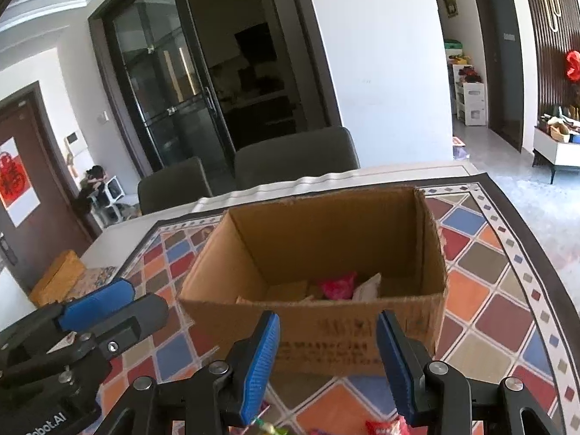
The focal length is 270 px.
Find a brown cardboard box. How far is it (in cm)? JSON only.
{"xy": [267, 252], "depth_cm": 35.2}
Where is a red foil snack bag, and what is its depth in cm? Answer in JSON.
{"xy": [397, 428], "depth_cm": 20.6}
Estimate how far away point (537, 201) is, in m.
1.509
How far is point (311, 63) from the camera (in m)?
1.188
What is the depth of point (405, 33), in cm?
94.2
